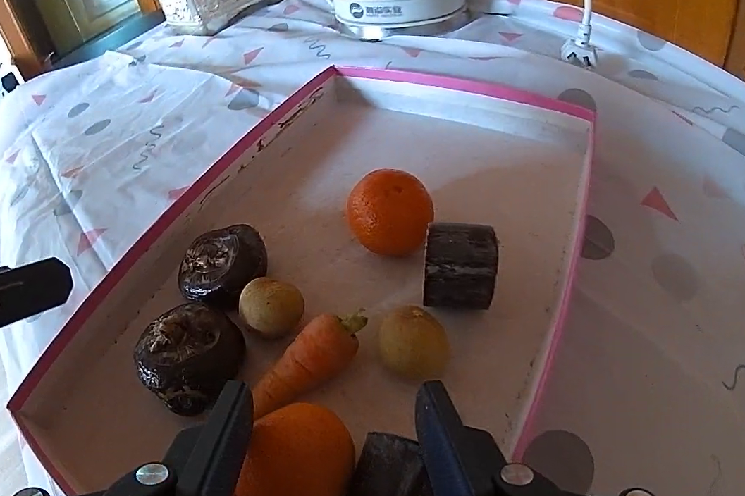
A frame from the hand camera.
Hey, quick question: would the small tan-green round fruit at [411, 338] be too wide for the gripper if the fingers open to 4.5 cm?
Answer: no
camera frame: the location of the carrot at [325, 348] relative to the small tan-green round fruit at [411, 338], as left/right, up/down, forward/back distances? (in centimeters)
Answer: 3.1 cm to the left, 0.4 cm down, 0.5 cm forward
